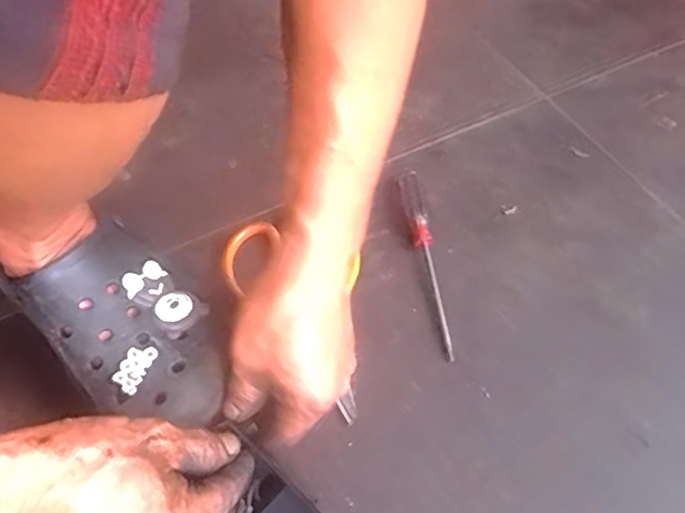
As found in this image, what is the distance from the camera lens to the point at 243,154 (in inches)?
20.84

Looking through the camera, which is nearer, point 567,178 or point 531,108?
point 567,178

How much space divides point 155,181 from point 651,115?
46.4 cm

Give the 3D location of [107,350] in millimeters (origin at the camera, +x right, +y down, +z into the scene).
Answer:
(-141, 57, 353)

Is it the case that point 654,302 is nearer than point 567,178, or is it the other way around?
point 654,302

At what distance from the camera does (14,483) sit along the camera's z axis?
24.9cm

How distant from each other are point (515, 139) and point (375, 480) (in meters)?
0.33

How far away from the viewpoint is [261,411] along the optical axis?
0.34 metres

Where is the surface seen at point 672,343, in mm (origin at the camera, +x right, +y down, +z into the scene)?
(238, 63, 420)

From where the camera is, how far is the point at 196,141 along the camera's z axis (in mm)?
520

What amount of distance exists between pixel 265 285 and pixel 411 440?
150 mm

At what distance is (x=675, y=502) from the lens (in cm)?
35.4

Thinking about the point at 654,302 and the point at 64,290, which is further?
the point at 654,302

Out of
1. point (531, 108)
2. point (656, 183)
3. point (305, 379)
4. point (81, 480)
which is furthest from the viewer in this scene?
point (531, 108)

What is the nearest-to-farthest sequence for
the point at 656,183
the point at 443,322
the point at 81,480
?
the point at 81,480 → the point at 443,322 → the point at 656,183

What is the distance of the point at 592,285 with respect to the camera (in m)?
0.45

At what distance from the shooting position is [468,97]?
0.57 meters

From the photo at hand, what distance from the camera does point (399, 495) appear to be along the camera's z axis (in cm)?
36.2

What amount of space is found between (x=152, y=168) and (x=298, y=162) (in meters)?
0.26

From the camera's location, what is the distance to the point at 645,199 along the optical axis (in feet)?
1.62

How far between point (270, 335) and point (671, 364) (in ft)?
0.95

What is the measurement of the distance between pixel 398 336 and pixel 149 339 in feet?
0.56

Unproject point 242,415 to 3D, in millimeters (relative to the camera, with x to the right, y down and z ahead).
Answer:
(-60, 95, 353)
